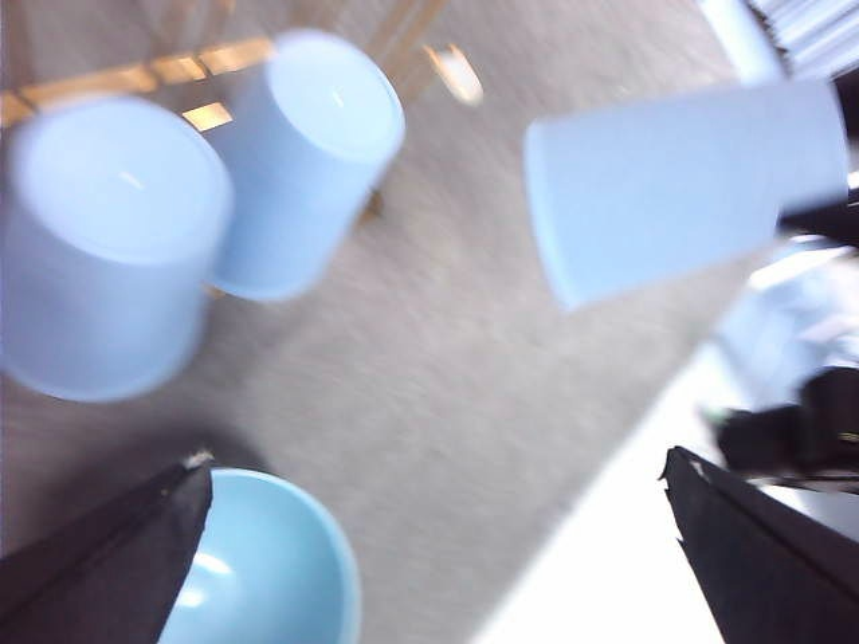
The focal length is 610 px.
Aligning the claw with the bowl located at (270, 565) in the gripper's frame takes 82 mm to the left and 140 mm down.
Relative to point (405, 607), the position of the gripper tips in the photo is higher.
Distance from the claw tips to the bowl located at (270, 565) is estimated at 206 mm.
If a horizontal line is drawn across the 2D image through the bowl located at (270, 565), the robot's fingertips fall above it.
